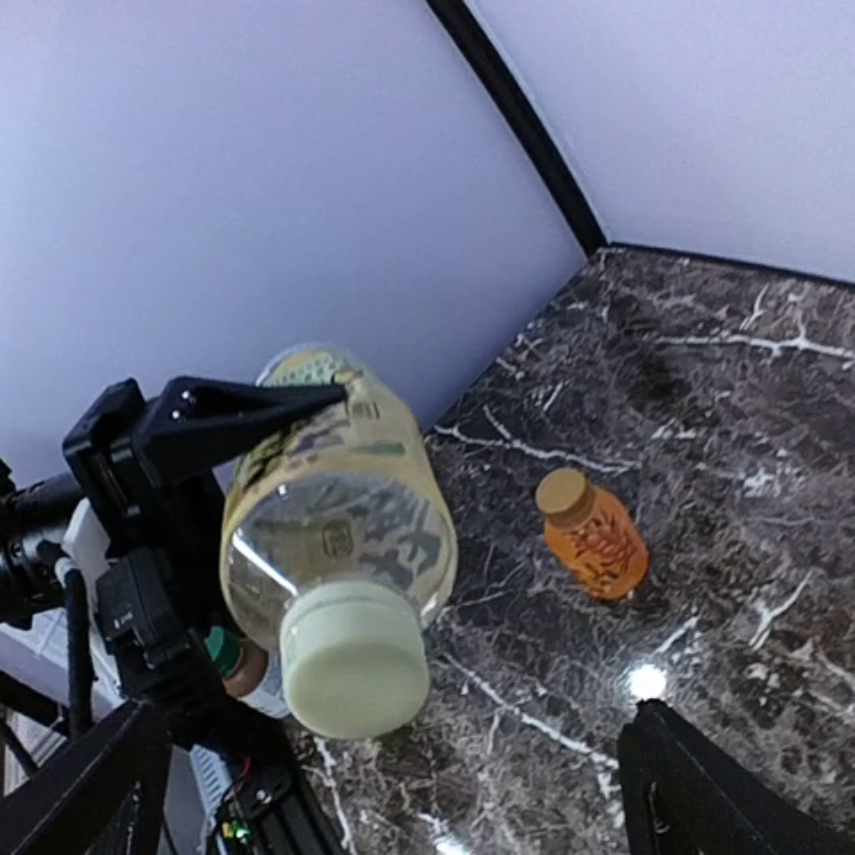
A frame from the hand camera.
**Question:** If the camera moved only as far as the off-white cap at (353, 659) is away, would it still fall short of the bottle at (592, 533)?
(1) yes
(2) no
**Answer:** 1

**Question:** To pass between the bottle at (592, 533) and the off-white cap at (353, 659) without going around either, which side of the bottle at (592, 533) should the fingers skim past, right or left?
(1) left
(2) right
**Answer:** 1

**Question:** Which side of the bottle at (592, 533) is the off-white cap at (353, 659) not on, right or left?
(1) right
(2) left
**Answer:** 1

